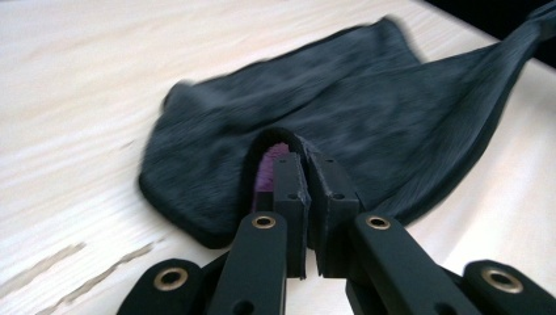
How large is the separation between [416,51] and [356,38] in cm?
9.0

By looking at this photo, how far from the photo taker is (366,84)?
1.007 feet

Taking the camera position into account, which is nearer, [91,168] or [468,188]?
[91,168]

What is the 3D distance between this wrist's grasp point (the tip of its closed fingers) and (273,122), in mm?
145

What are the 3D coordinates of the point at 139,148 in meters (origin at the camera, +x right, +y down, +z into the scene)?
(-0.104, -0.007, 0.213)

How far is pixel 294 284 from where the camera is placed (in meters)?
0.175

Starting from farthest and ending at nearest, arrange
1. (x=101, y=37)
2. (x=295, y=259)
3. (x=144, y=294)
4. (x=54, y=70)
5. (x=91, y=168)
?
(x=101, y=37), (x=54, y=70), (x=91, y=168), (x=295, y=259), (x=144, y=294)

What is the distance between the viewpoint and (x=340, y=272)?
81 millimetres

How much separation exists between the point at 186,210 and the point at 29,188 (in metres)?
0.100

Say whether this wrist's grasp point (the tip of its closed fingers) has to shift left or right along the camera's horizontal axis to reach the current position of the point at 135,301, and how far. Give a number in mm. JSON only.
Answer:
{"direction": "left", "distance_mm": 36}

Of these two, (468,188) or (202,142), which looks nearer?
(202,142)

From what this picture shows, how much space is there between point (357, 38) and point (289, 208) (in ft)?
1.113

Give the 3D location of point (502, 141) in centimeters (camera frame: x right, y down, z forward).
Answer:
(24.3, -1.8, 30.5)

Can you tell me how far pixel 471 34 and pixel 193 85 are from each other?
488 mm

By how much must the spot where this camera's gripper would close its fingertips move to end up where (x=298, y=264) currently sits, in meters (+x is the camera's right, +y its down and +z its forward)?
(-0.004, 0.022, -0.034)

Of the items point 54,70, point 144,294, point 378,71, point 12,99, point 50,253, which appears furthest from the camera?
point 378,71

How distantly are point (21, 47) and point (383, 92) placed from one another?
35.2cm

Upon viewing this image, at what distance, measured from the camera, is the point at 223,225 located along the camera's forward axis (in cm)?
18.3

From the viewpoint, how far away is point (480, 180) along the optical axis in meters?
0.261

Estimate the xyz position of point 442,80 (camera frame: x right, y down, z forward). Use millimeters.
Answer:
(188, -88, 323)

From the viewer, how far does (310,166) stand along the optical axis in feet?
0.371

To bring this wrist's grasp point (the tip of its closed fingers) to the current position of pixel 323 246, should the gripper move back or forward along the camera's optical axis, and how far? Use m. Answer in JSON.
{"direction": "back", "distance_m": 0.034}

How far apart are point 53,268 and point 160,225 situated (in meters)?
0.058

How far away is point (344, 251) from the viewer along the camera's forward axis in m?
0.079

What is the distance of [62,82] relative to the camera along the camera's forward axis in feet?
0.792

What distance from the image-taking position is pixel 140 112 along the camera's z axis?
0.775ft

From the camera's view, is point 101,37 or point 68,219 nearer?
point 68,219
